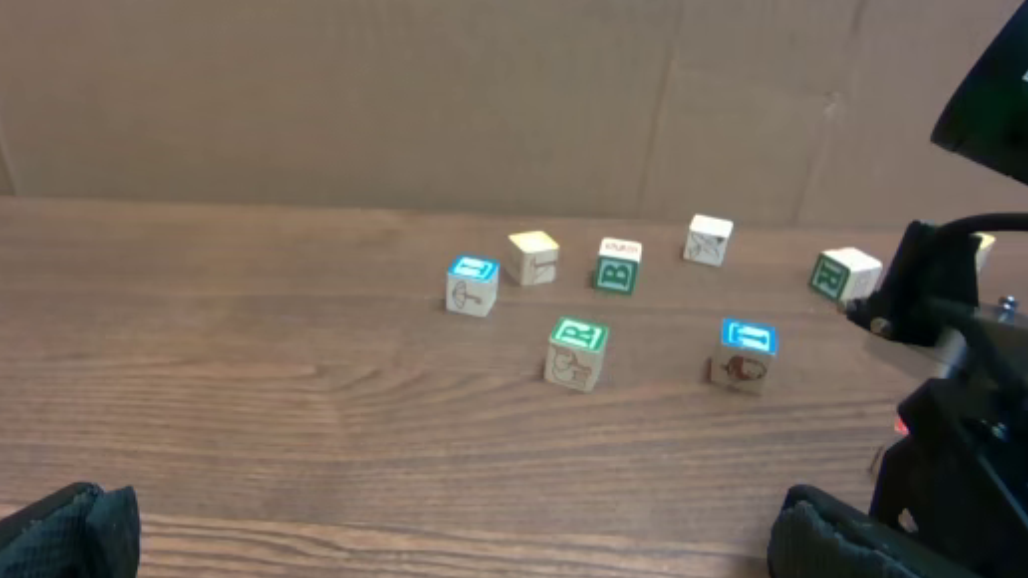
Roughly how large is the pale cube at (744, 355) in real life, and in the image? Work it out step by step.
Actual size ≈ 4.2 cm
Edges: (734, 389), (754, 323)
Size in the image = √((754 - 734)² + (389 - 323)²) = 69 px
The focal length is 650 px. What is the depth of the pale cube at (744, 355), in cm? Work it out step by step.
Depth = focal length · actual size / size in the image = 650 · 4.2 / 69 = 39.6 cm
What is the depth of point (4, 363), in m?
0.405
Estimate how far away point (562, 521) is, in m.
0.303
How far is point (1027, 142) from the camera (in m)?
0.151
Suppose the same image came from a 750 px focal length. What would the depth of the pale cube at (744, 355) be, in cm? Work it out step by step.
Depth = focal length · actual size / size in the image = 750 · 4.2 / 69 = 45.7 cm
